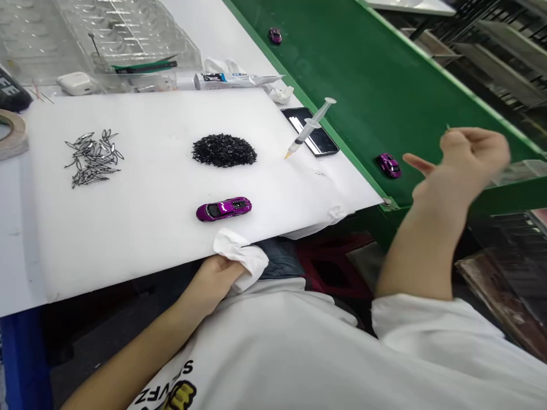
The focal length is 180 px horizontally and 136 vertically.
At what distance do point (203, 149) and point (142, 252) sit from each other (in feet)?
0.688

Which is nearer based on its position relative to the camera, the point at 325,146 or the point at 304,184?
the point at 304,184

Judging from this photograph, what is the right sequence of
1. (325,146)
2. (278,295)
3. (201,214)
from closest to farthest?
1. (201,214)
2. (278,295)
3. (325,146)

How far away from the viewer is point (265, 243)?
1.350 ft

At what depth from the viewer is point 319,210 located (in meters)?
0.290

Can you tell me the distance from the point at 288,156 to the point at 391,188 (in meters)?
0.251

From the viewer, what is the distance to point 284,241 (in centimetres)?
111.0

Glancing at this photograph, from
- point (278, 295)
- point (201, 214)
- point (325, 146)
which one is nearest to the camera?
point (201, 214)

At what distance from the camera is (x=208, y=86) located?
0.331 m

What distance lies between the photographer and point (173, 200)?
0.225 meters

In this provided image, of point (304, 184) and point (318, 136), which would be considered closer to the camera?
point (304, 184)

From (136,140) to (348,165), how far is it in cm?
37.3

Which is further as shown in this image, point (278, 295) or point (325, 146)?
point (325, 146)

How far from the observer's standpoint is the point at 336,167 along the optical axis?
354 mm

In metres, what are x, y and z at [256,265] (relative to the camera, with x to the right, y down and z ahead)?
(-0.024, 0.106, 0.235)

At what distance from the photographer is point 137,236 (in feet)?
0.629

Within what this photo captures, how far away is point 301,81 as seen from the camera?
0.493 metres

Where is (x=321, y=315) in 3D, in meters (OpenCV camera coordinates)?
(0.056, 0.181, 0.235)

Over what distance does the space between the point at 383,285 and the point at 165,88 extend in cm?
58.4

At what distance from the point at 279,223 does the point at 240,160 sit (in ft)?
0.472

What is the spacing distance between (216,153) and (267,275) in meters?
0.316

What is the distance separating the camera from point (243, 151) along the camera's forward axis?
287 millimetres

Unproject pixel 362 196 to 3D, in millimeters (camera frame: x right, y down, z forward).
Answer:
(147, -20, 344)
